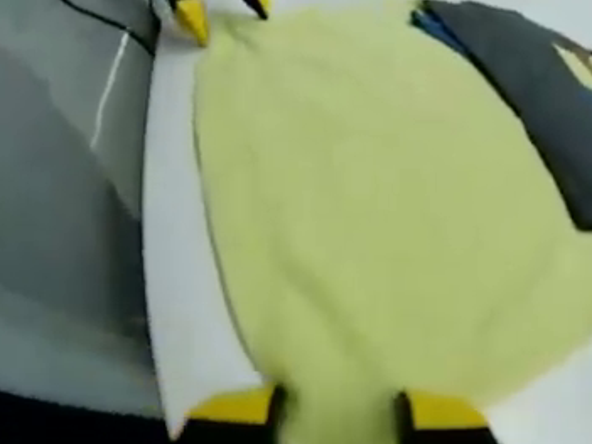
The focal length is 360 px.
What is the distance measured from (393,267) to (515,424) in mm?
86

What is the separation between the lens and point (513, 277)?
5.47 inches

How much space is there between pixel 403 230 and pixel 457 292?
0.127 feet

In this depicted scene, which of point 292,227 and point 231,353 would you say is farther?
point 292,227

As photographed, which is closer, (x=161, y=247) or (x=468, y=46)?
(x=161, y=247)

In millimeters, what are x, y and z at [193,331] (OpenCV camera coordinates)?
(-43, 45, 138)

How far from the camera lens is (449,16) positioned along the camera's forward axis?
0.982 feet

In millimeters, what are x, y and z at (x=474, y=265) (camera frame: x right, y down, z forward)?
(80, 20, 145)

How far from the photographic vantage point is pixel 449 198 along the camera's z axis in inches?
6.64

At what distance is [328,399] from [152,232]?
11.5 cm

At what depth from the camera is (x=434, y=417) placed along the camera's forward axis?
87mm

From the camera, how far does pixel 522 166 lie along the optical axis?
0.179 meters

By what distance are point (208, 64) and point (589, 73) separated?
1.225 ft

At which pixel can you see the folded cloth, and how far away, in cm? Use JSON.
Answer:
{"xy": [586, 120], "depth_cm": 19.9}

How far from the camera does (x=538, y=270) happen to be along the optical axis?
0.457ft

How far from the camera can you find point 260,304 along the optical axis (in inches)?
5.64

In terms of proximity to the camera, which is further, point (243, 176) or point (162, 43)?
point (162, 43)

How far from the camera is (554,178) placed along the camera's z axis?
0.569 ft
